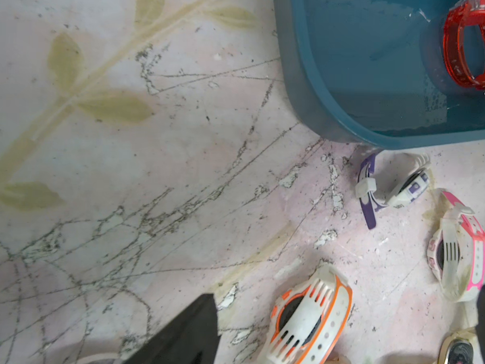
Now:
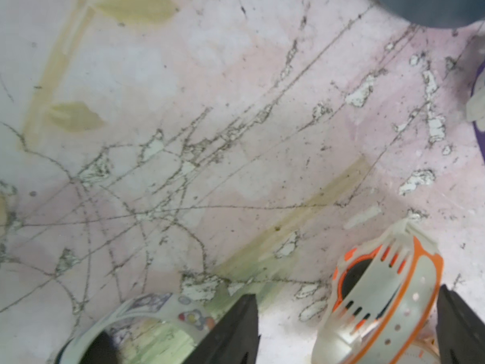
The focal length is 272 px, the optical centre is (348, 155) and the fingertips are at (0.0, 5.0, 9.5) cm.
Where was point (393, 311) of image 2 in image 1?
[319, 333]
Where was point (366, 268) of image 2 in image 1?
[298, 304]
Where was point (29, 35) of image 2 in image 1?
out of view
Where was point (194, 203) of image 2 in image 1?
[145, 269]
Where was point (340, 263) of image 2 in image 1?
[279, 302]
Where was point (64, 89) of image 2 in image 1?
[24, 171]
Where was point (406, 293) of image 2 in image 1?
[329, 318]
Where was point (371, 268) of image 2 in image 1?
[303, 304]
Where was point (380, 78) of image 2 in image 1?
[302, 169]
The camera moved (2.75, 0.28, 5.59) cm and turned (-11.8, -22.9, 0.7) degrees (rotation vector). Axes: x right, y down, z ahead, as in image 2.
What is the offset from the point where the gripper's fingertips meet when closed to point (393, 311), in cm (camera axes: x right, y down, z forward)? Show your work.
In image 1: (319, 333)
Lens distortion: small, but non-square pixels can throw off triangulation
Depth by eye ≈ 9.0 cm
Right of the camera ≈ 1.5 cm
Down from the camera ≈ 4.8 cm
From the fingertips = (right, down, depth) − fingertips = (1.5, 4.8, 9.0) − (0.0, 5.0, 9.5) = (1.5, -0.2, -0.5) cm
Between the fingers? yes
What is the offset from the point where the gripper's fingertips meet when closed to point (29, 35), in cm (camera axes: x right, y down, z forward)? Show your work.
In image 1: out of view, so can't triangulate
Depth by eye ≈ 10.4 cm
Right of the camera ≈ -12.3 cm
Down from the camera ≈ -4.3 cm
From the fingertips = (right, down, depth) − fingertips = (-12.3, -4.3, 10.4) − (0.0, 5.0, 9.5) = (-12.3, -9.3, 0.9) cm
Between the fingers? no
